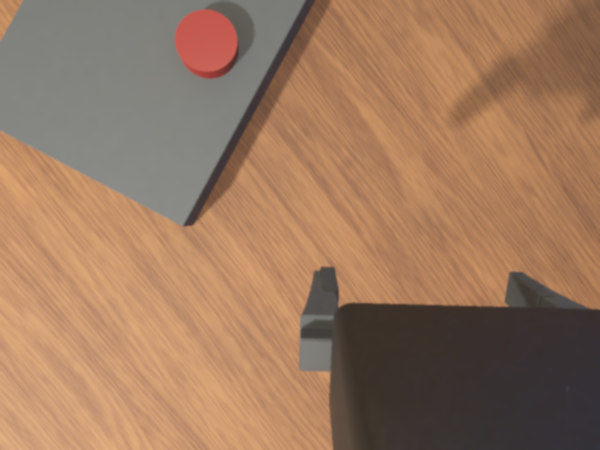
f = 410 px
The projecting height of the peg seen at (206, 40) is 1.1 cm.
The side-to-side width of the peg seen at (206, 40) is 3.3 cm.
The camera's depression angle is 85 degrees.
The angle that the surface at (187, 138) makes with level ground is 0 degrees.
